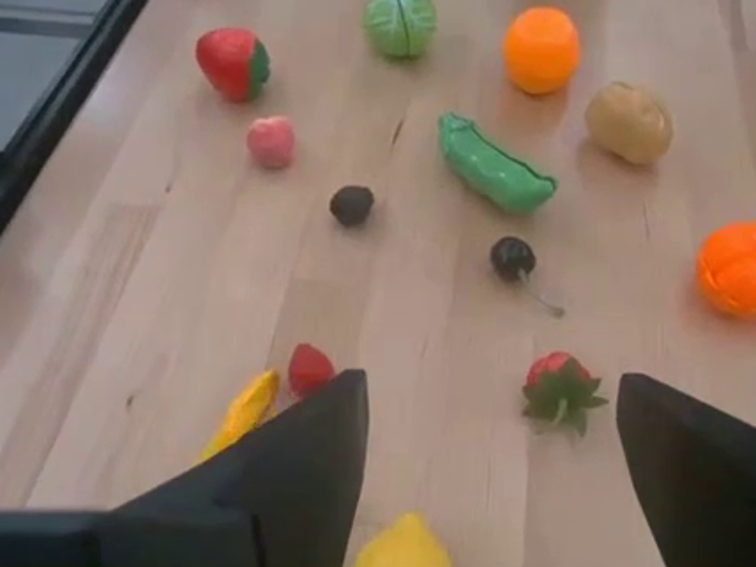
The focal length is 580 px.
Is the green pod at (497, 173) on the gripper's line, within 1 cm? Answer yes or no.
no

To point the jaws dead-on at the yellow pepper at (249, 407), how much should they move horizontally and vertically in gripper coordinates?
left by 10 cm; down by 9 cm

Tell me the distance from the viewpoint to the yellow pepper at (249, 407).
28 cm

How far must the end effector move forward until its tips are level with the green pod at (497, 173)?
25 cm

